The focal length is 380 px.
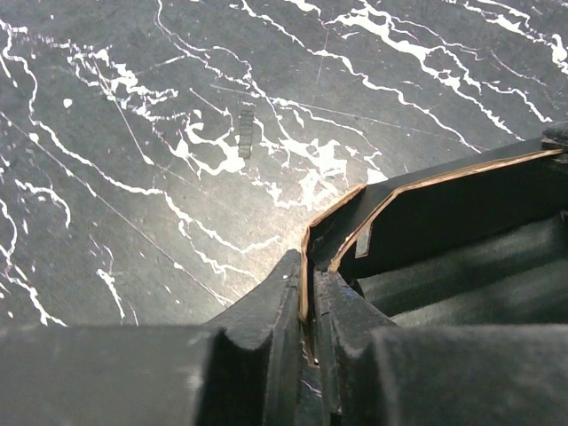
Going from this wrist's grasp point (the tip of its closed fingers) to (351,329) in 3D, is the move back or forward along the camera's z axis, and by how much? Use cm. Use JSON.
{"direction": "back", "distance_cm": 7.2}

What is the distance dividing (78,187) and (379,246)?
0.164 metres

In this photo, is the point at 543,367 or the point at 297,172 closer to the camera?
the point at 543,367

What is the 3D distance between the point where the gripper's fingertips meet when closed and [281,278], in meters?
0.033

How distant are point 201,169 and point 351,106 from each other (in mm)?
96

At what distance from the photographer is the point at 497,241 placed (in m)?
0.197

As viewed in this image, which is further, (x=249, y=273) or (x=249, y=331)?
(x=249, y=273)

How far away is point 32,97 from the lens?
23.3cm

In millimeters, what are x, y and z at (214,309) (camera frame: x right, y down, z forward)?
(-35, 49, 197)

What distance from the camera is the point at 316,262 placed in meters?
0.131

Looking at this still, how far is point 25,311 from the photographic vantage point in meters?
0.198

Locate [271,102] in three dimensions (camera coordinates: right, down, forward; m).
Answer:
(-0.007, -0.066, 0.231)

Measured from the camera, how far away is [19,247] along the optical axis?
0.207m

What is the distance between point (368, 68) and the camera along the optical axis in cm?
23.8

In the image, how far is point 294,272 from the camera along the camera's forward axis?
0.403ft

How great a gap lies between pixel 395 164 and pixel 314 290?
125mm

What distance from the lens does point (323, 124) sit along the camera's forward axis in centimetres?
22.7

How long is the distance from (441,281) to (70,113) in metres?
0.228

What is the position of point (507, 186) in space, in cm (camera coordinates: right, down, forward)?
(8.5, -1.0, 14.0)

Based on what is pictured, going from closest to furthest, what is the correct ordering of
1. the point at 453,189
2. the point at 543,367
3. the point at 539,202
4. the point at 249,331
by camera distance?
the point at 543,367 → the point at 249,331 → the point at 453,189 → the point at 539,202

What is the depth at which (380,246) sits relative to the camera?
0.540ft

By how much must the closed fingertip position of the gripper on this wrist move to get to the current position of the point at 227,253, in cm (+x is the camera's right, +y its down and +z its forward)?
(-3.9, 0.2, 5.6)

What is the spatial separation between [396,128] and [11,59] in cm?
23.3

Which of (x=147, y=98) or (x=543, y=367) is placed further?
(x=147, y=98)

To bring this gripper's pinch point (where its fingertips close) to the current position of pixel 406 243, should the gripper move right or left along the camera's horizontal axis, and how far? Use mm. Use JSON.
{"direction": "right", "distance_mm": 45}

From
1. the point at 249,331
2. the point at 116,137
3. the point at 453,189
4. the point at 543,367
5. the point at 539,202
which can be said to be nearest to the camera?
the point at 543,367

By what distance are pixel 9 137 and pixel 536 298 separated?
303mm
